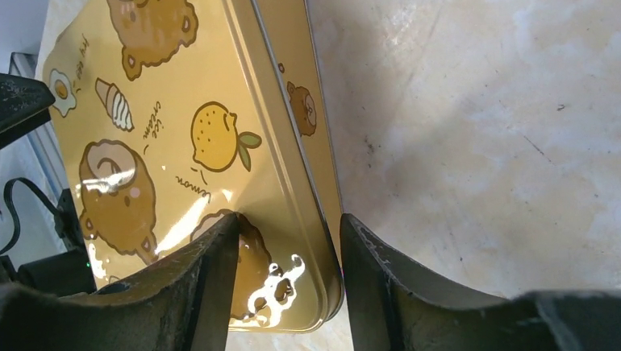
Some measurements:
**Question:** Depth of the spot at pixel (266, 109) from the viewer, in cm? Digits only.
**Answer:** 12.8

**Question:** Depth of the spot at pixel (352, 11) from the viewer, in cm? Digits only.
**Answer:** 16.7

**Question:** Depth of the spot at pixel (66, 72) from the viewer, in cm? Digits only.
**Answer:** 20.1

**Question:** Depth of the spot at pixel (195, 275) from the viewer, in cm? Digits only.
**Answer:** 8.3

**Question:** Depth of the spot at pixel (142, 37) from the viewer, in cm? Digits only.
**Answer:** 15.4

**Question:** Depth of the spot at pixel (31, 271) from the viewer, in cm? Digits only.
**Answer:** 33.1

